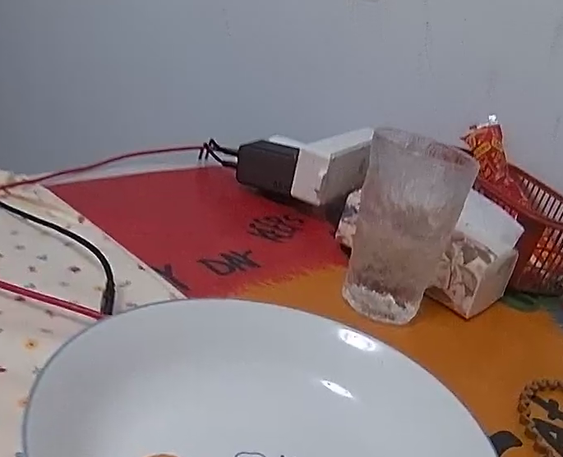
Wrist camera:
Relative to the camera, pixel (416, 309) sits at a depth of 447 mm.
Measured in 3D, the distance from pixel (365, 381) to pixel (221, 153) is 389 mm.
Looking through the camera, pixel (297, 258) is about 514 mm away.
In the comparison between pixel (522, 287) and pixel (140, 38), the closer to the camera is pixel (522, 287).
Measured from the camera, pixel (334, 314) is 437 mm away.
The depth of pixel (365, 381) is 315 mm.
Pixel (221, 153) lies at roughly 653 mm from the camera.
